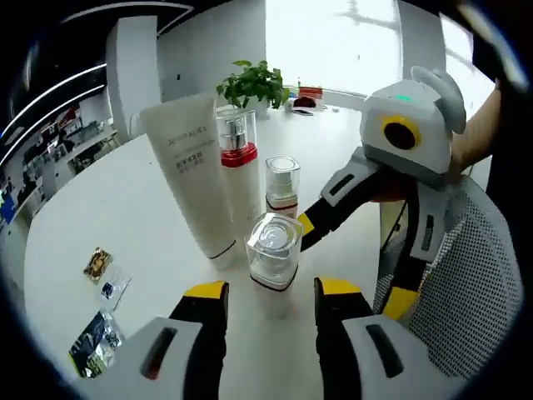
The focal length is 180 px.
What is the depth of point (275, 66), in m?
1.879
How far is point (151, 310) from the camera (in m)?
0.143
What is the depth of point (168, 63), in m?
2.154
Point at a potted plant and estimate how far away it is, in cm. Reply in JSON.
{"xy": [261, 83], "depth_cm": 73.6}
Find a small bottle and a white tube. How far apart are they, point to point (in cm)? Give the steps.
Small bottle: pixel (281, 168), depth ≈ 15.1 cm
White tube: pixel (180, 127), depth ≈ 10.3 cm
Gap in the image plane ≈ 7.6 cm
Depth gap = 15.1 − 10.3 = 4.8 cm
Total distance = √(gap in the image plane² + depth gap²) = √(7.6² + 4.8²) = 9.0 cm
